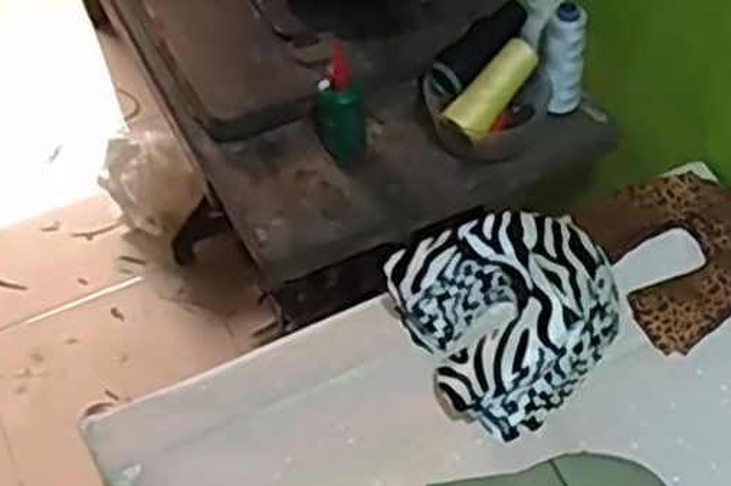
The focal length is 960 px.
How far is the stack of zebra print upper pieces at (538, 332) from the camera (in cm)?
80.4
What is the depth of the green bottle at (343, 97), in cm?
91.8
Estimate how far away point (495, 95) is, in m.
0.910
